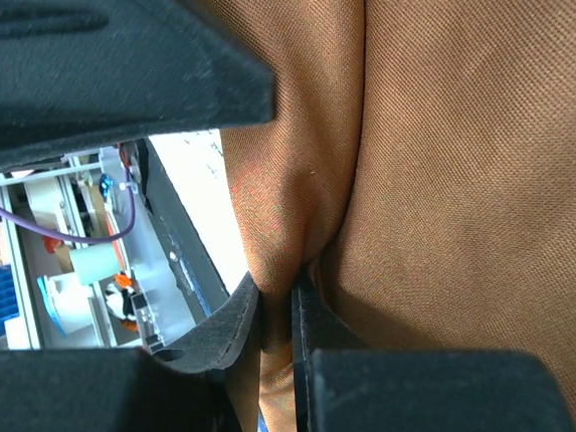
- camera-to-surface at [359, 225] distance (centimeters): 11.4
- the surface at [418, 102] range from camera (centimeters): 8.9
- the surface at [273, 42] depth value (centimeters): 9.0
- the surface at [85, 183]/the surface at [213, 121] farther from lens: surface at [85, 183]
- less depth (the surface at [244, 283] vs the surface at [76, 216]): surface at [244, 283]
